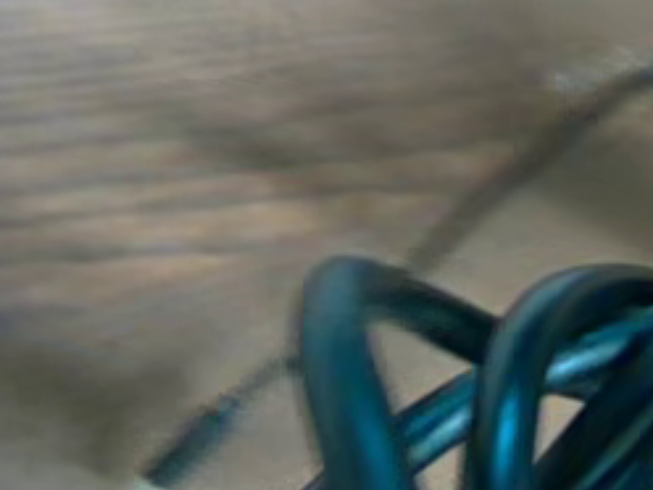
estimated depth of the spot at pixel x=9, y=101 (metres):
0.340
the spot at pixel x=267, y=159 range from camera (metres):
0.369
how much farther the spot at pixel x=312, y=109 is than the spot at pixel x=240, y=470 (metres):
0.079
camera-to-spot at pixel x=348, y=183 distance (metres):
0.379
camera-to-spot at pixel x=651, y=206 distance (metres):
0.445
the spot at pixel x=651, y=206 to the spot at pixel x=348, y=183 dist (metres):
0.178
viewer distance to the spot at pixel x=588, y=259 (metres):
0.412
